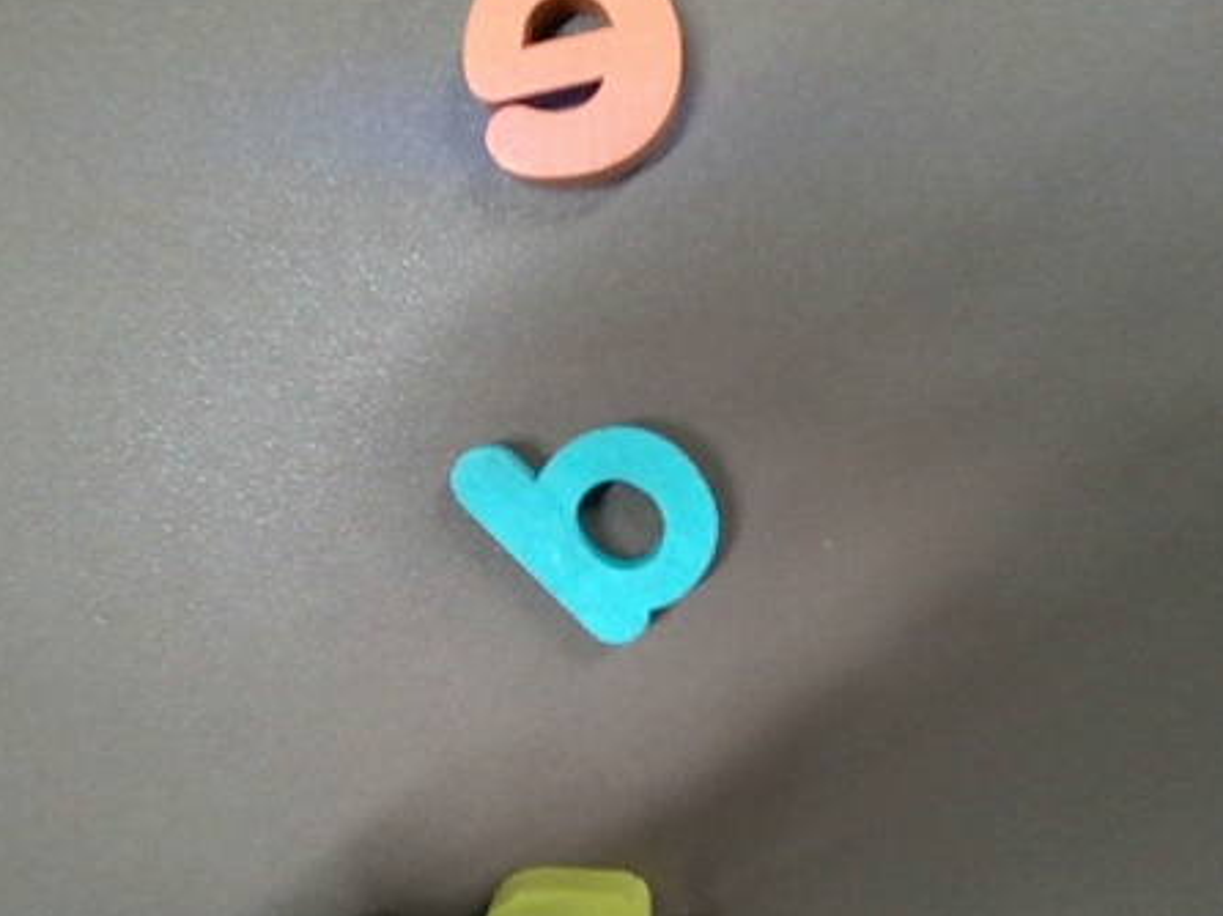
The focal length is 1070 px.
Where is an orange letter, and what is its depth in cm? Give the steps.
Pixel: (596, 138)
Edge pixels: (464, 61), (681, 61)
Size in pixels = 681 - 464 = 217 px
Actual size ≈ 2.5 cm
Depth = focal length * actual size / size in pixels = 1070 * 2.5 / 217 = 12.3 cm
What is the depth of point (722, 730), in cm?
14.6
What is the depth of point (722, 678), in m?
0.145
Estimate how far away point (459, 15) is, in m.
0.129
